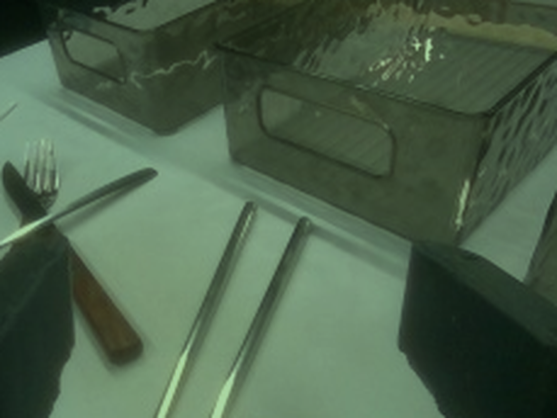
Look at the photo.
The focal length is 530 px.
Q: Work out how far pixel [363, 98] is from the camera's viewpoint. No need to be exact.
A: Estimated at 25cm.
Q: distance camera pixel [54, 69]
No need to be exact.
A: Close to 48cm.
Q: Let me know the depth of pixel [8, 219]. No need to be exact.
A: Close to 30cm.
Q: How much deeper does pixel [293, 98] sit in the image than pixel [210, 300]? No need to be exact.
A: Around 4cm, I think.
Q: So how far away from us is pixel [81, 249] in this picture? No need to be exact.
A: I'd say 28cm.
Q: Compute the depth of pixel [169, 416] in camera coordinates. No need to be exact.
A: 20cm, roughly.
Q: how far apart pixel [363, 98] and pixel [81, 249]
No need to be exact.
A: Best guess: 17cm.
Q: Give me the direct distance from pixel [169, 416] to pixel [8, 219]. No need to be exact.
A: Looks like 18cm.
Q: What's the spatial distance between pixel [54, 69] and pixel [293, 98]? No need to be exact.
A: Around 30cm.
